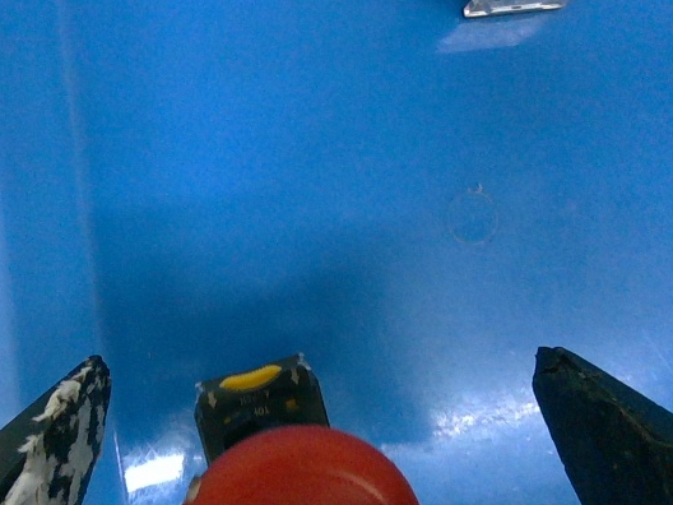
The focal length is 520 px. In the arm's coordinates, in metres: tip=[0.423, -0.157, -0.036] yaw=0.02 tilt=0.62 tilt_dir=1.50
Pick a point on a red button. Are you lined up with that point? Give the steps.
Red button: at (298, 491)
Going straight down, the gripper lands at: (308, 355)
Error right in the picture ≈ -0.008 m
Error up in the picture ≈ -0.012 m
Picture right, in the arm's axes = (cos(yaw), sin(yaw)) = (cos(0.02), sin(0.02)) = (1.000, 0.020)
Picture up, in the arm's axes = (-sin(yaw), cos(yaw)) = (-0.020, 1.000)
Move = error right × picture right + error up × picture up = -0.008 × (1.000, 0.020) + (-0.012) × (-0.020, 1.000) = (-0.008, -0.012) m
New position = tip + move = (0.423, -0.157) + (-0.008, -0.012) = (0.415, -0.169) m
Length of the move = √((-0.008)² + (-0.012)²) = 0.014 m
Lined up (within 0.02 m)? 0.014 < 0.02, so yes
